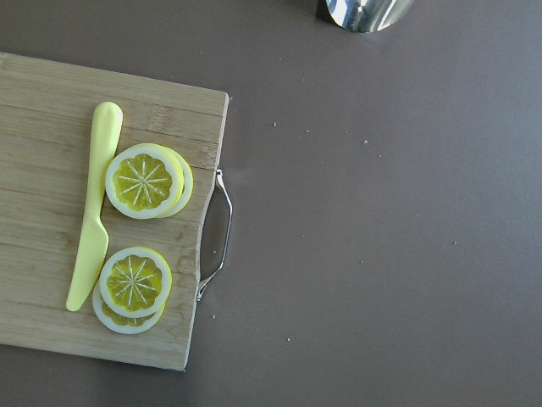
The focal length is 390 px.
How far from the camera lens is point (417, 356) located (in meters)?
0.36

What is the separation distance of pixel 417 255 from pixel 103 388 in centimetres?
30.4

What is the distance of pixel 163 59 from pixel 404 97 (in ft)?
0.69

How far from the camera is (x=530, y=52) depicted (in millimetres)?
341

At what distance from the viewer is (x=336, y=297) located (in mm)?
350

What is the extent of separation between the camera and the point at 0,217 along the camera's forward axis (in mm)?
318

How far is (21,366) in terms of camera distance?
339mm

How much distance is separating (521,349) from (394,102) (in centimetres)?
25.6

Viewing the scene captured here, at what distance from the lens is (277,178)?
0.34 metres

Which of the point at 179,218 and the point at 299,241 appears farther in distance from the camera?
the point at 299,241

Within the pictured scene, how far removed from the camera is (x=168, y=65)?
0.33 meters

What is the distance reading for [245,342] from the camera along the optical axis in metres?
0.35

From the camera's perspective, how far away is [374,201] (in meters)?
0.35

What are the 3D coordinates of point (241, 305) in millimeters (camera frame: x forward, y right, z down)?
(348, -26, 92)

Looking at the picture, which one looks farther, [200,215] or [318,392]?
[318,392]

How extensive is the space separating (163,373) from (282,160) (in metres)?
0.22

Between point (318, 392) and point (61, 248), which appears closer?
point (61, 248)

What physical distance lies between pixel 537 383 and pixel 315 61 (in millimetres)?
360

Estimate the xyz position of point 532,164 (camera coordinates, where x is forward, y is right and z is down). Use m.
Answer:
(0.349, 0.234, -0.033)

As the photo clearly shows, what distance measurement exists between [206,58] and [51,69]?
0.12m

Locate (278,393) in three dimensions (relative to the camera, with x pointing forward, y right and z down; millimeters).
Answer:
(354, 6, 174)
